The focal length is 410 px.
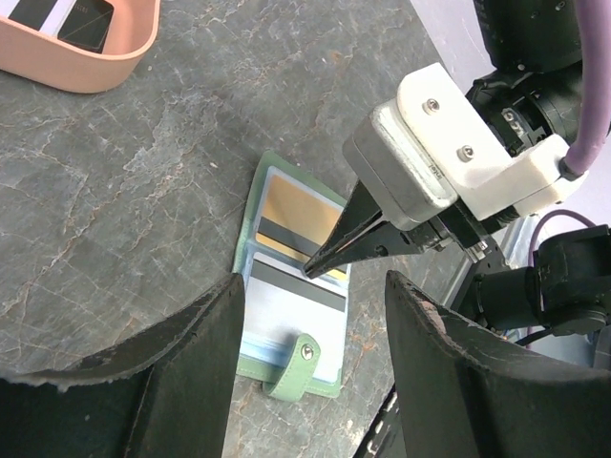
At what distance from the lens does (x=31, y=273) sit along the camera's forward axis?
200 mm

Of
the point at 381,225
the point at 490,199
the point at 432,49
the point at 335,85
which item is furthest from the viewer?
the point at 432,49

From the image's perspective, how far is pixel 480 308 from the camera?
43.3 cm

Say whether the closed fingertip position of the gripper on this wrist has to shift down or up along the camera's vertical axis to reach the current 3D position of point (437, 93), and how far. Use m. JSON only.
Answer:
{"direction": "up", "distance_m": 0.066}

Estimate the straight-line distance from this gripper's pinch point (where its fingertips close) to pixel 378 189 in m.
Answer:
0.04

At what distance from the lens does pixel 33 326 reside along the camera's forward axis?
194 millimetres

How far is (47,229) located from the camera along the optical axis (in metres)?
0.21

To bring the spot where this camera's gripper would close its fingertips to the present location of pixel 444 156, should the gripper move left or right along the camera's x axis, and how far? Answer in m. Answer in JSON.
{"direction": "right", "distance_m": 0.042}

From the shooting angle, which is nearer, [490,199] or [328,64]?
[490,199]

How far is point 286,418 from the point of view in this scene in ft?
0.87

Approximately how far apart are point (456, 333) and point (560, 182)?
59 millimetres

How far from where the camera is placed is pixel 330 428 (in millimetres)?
286

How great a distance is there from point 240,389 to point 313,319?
0.233 ft

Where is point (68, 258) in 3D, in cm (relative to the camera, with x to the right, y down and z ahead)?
(-12.0, 1.5, 21.2)

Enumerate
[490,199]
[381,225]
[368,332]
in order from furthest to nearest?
[368,332]
[381,225]
[490,199]

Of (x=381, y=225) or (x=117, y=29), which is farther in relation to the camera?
(x=117, y=29)

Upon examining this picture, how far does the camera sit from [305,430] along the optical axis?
0.893 feet

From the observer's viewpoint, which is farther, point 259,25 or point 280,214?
point 259,25

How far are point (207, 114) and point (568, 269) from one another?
0.34 m

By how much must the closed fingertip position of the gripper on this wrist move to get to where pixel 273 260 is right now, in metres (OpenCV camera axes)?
(-0.025, 0.002, 0.136)

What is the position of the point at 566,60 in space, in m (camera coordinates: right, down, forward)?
(0.117, -0.075, 0.179)

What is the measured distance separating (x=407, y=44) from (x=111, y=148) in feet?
1.44

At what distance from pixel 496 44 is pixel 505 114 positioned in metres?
0.03

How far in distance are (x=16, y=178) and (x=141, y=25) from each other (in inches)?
4.45

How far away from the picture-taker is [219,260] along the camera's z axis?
26.7cm

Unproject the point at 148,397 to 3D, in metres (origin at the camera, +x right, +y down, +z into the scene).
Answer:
(-0.025, 0.027, 0.066)

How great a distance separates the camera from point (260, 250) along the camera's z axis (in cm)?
28.1
